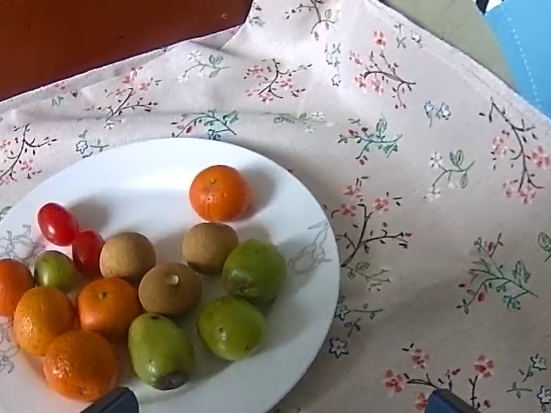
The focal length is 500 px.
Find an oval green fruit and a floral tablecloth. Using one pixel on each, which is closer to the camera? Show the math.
Oval green fruit: at (159, 350), depth ≈ 20.5 cm
Floral tablecloth: at (523, 297), depth ≈ 24.3 cm
Compare the depths: 20.5 < 24.3
Answer: oval green fruit
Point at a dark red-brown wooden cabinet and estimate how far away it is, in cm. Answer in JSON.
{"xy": [40, 2], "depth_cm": 29.8}
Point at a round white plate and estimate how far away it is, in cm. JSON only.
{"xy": [288, 203], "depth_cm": 27.5}
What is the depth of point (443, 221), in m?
0.28
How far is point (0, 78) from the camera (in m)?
0.33
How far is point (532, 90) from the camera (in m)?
0.20
